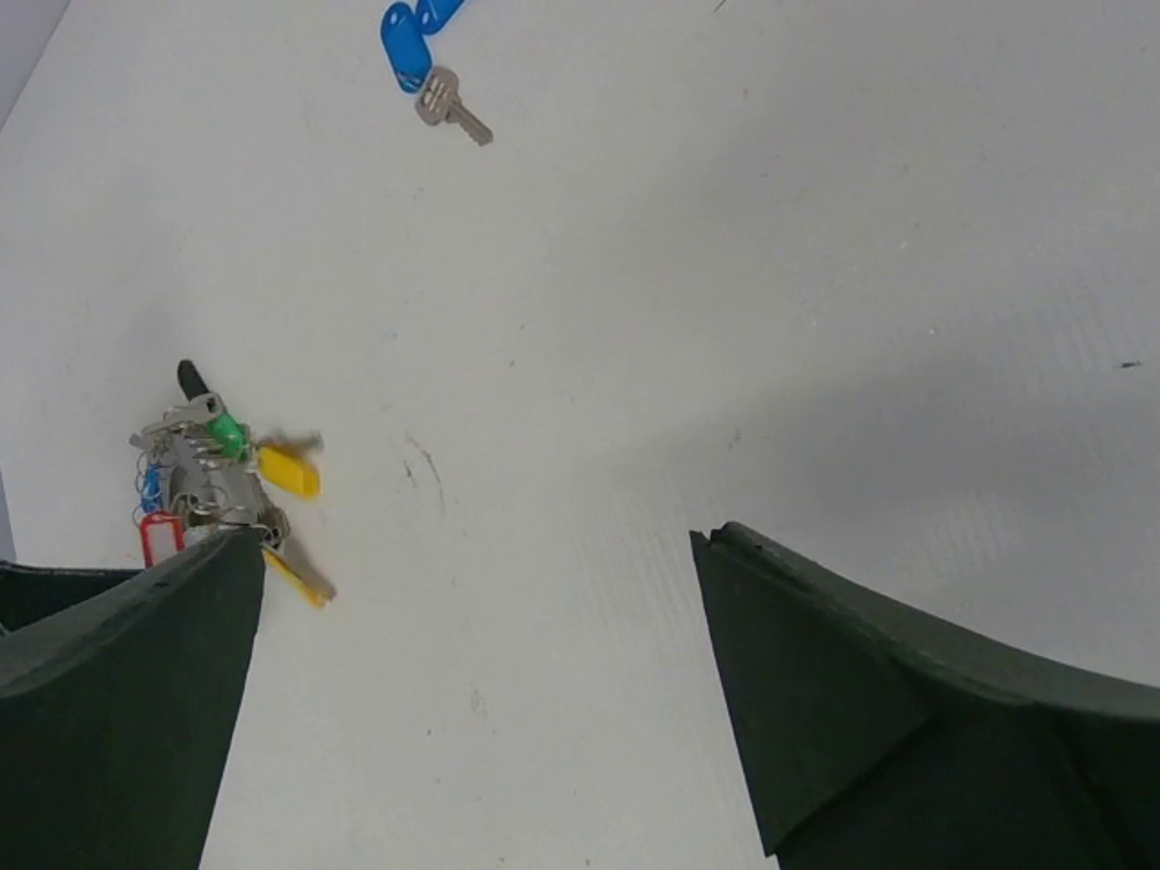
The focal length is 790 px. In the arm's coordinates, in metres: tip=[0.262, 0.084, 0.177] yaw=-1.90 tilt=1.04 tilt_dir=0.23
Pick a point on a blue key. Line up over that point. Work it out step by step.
Blue key: at (403, 40)
Spot straight below the gripper: (799, 471)
Gap right in the image ≈ -0.192 m
Gap up in the image ≈ 0.200 m
Image right, in the arm's axes = (cos(yaw), sin(yaw)) = (cos(-1.90), sin(-1.90)) = (-0.323, -0.946)
Image up, in the arm's axes = (-sin(yaw), cos(yaw)) = (0.946, -0.323)
Move = gap right × image right + gap up × image up = -0.192 × (-0.323, -0.946) + 0.200 × (0.946, -0.323) = (0.251, 0.117) m
New position = tip + move = (0.262, 0.084) + (0.251, 0.117) = (0.513, 0.201) m
Distance to move = √(0.251² + 0.117²) = 0.277 m
Lined up already (within 0.02 m)? 0.277 ≥ 0.02, so no
